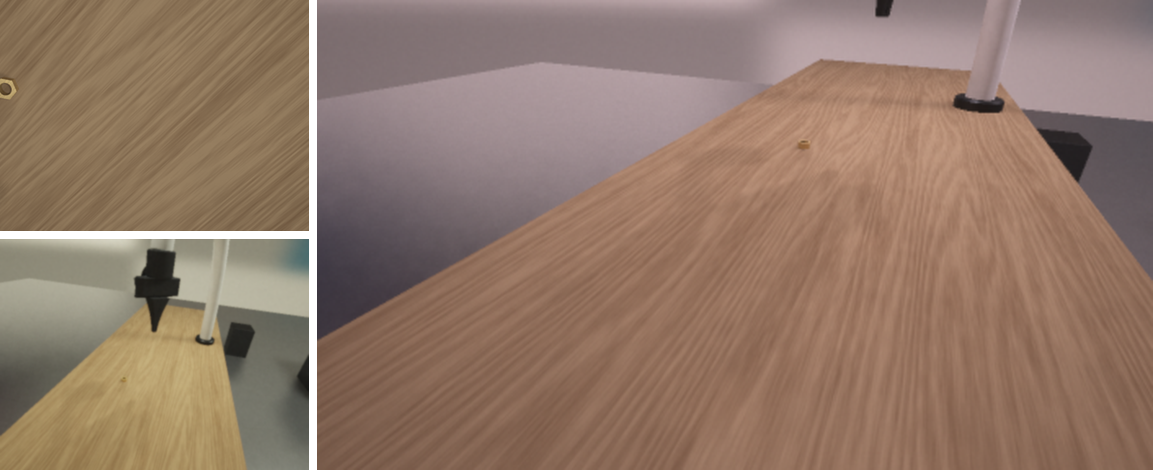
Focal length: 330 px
At what distance from the camera does the nut at (x=2, y=92) appear?
Answer: It's 25.9cm away.
depth from camera for the spot at pixel (x=184, y=133)
Answer: 29.7cm.
Estimate the distance from the camera to the spot at pixel (x=221, y=38).
Answer: Roughly 27.5cm.
